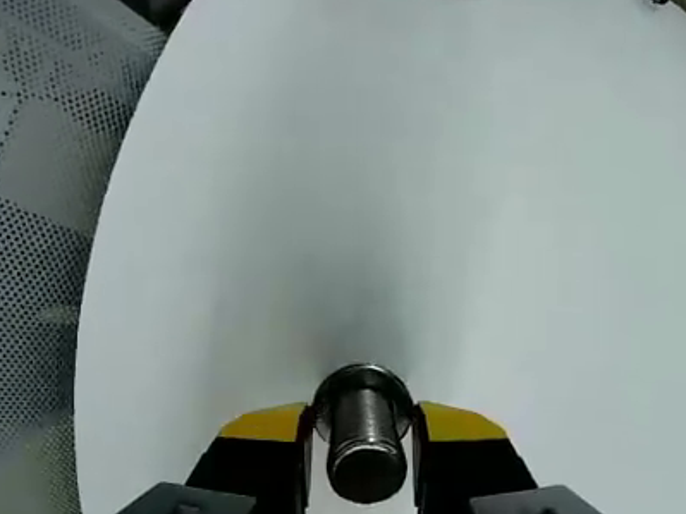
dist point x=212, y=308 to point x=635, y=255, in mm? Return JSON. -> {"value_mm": 206}
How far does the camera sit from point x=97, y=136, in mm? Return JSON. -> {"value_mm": 165}
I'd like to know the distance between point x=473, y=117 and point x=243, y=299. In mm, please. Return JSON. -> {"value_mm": 132}
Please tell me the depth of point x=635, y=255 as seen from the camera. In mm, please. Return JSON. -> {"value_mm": 143}
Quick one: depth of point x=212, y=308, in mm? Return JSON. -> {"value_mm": 147}
